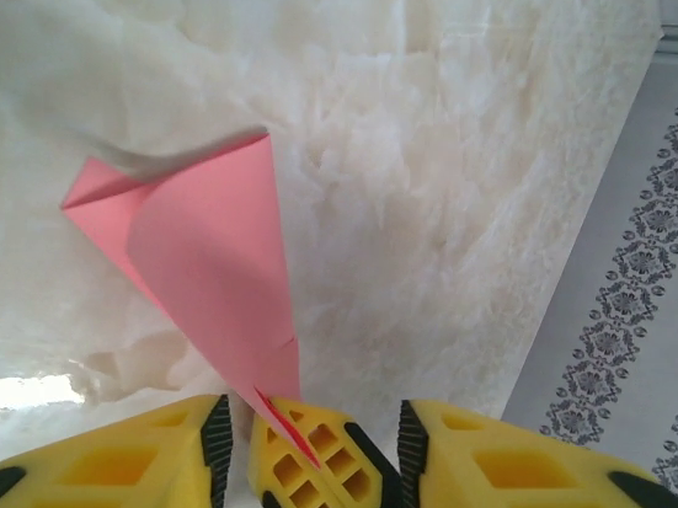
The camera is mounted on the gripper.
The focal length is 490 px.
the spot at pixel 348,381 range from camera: 302 millimeters.
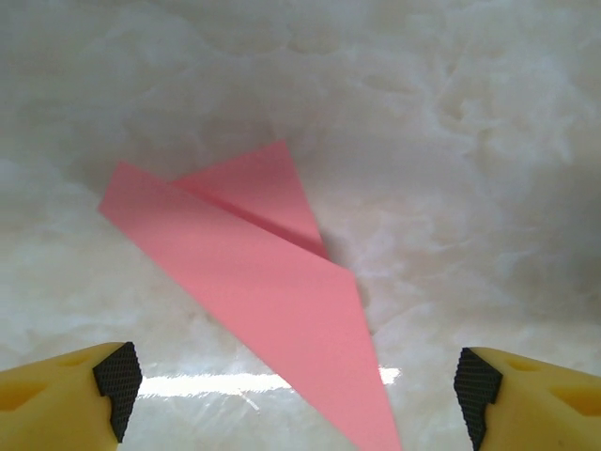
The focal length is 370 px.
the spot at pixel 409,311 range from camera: 181 millimeters.
